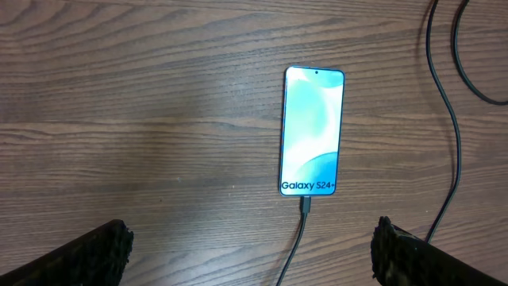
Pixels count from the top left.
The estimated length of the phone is 15.6 centimetres.
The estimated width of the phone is 7.5 centimetres.
